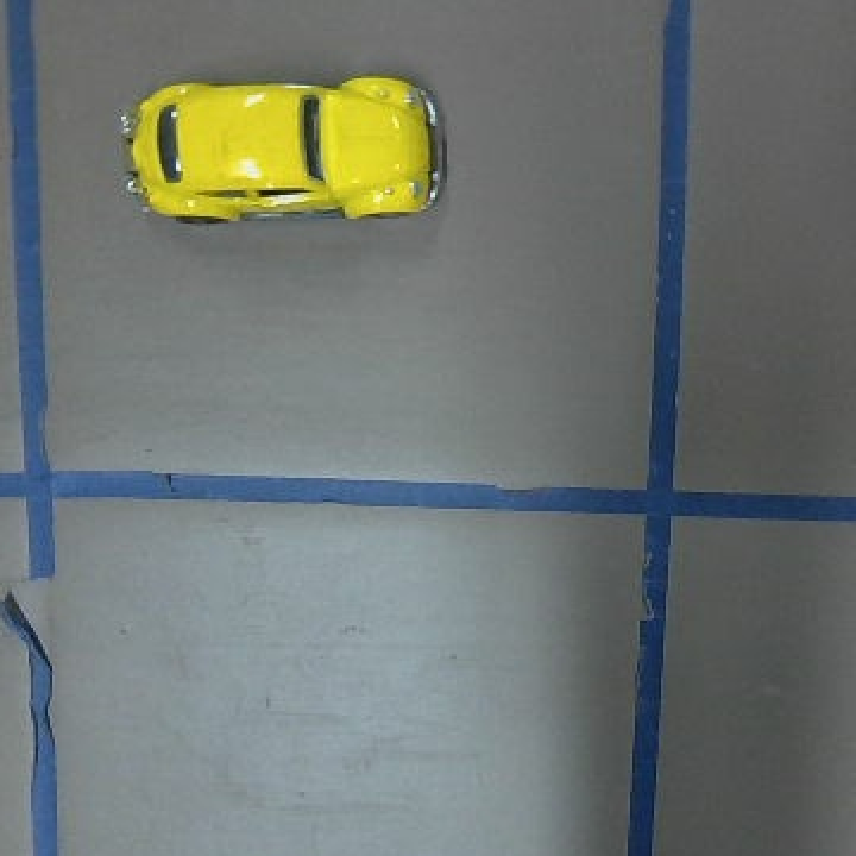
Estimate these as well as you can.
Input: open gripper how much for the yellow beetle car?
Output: 4.3 cm.
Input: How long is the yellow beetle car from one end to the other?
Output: 11.2 cm.
